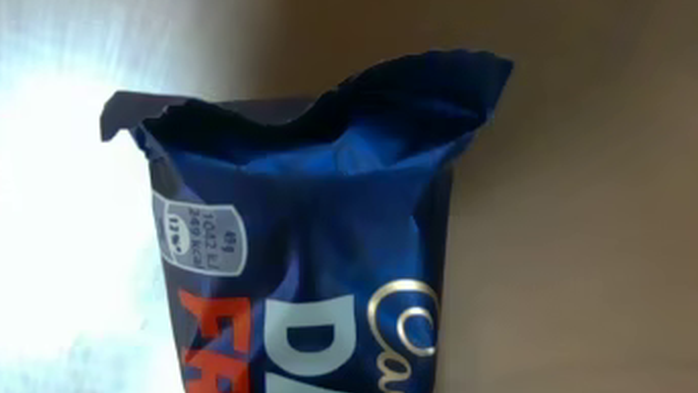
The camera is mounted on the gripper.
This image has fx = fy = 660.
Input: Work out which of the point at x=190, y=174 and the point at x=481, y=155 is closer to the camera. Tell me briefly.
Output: Pretty sure it's the point at x=190, y=174.
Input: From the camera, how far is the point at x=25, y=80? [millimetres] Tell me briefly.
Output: That's 102 mm.
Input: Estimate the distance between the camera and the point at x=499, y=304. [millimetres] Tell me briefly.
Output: Maybe 127 mm.
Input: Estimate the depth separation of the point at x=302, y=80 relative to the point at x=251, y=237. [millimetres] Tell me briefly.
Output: Around 44 mm, I think.
